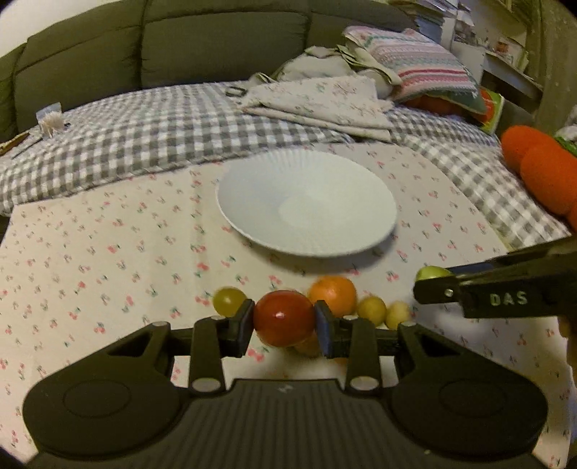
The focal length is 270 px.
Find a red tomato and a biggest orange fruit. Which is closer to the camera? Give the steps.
Red tomato: at (283, 318), depth ≈ 13.3 cm
Biggest orange fruit: at (337, 290), depth ≈ 21.9 cm
Compare the depths: 13.3 < 21.9
Closer to the camera: red tomato
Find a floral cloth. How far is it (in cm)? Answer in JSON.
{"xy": [345, 105], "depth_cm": 54.0}
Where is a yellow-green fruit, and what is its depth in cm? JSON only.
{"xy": [371, 308], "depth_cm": 22.2}
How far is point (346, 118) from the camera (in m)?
0.487
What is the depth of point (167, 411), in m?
0.047
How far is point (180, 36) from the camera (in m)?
0.655
